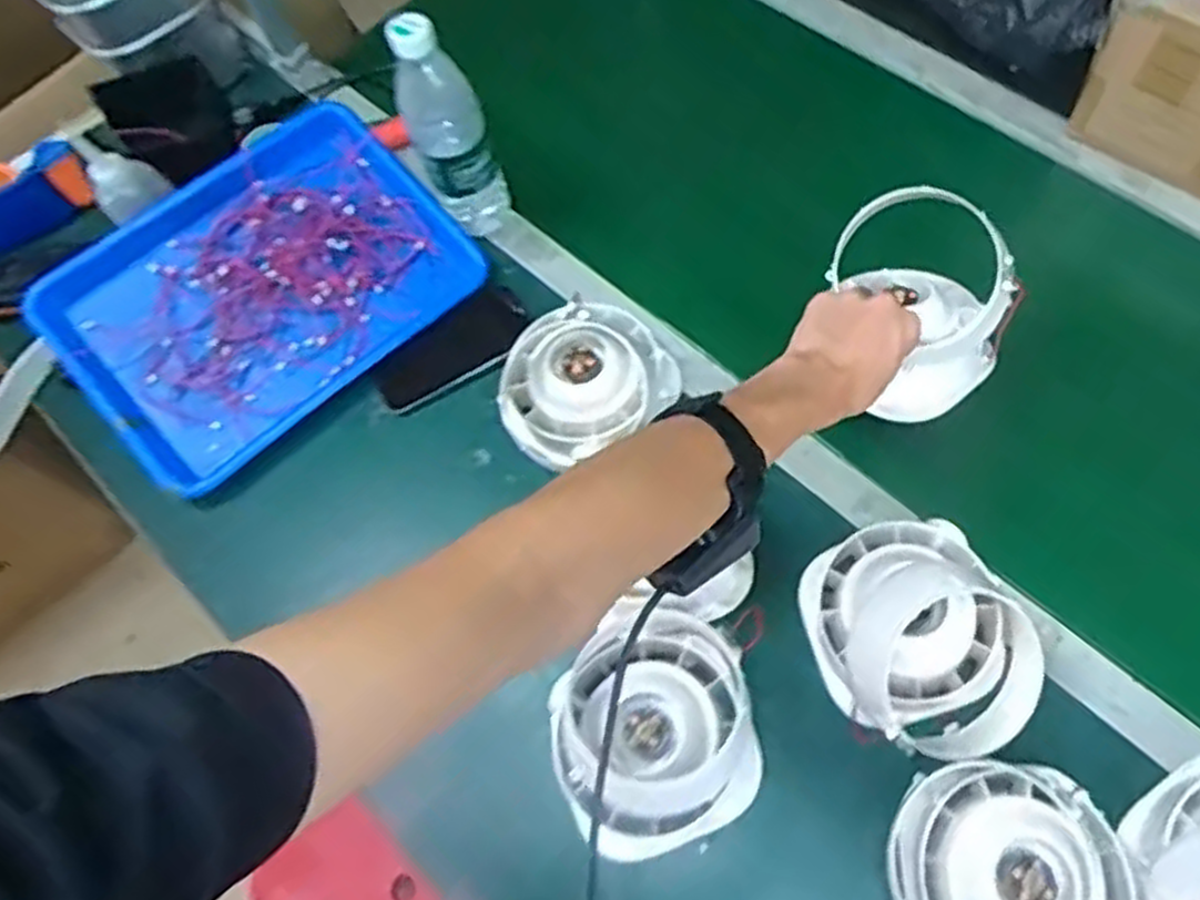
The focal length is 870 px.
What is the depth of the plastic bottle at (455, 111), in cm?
79.7
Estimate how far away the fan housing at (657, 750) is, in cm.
60.3
